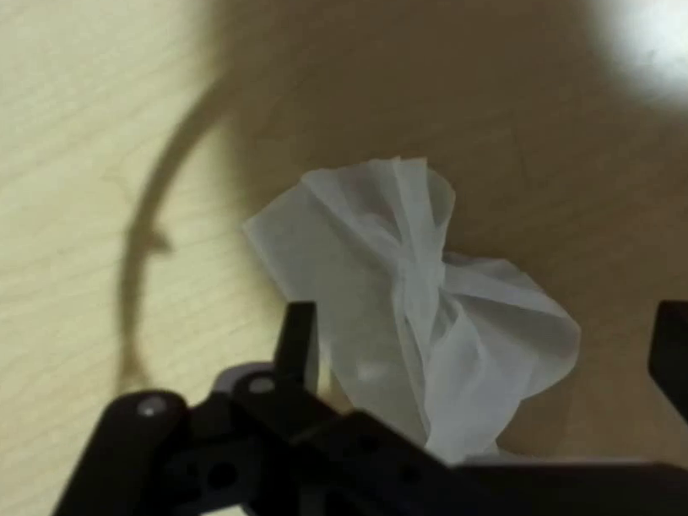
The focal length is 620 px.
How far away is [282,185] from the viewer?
0.773 ft

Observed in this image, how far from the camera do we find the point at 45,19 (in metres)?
0.265

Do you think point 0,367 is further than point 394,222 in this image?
Yes

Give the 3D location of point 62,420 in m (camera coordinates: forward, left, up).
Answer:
(0.263, 0.116, -0.068)

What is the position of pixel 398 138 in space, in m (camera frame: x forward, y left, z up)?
(0.223, -0.020, 0.043)

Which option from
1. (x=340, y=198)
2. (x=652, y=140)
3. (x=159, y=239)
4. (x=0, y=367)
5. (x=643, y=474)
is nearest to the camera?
(x=643, y=474)

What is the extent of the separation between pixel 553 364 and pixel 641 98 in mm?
93

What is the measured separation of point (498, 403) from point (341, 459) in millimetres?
137

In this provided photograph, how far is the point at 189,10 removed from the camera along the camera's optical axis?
0.246m

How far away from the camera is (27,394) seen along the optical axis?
0.268 m

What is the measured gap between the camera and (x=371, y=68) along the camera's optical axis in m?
0.226

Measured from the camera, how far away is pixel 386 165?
22.0 cm

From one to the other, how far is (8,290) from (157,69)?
0.374 ft

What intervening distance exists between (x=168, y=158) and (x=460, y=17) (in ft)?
0.404

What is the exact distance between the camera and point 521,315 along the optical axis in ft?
0.688

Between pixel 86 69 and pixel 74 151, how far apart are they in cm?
3.4

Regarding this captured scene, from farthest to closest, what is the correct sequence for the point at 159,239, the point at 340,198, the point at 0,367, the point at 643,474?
the point at 0,367 → the point at 159,239 → the point at 340,198 → the point at 643,474

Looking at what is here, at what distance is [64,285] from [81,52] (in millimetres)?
96

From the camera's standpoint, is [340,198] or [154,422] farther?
[340,198]

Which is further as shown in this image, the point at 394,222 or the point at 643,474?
the point at 394,222

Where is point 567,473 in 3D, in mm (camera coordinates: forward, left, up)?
(93, -34, -33)

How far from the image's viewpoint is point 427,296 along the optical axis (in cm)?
21.8

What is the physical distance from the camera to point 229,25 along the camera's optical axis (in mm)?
242
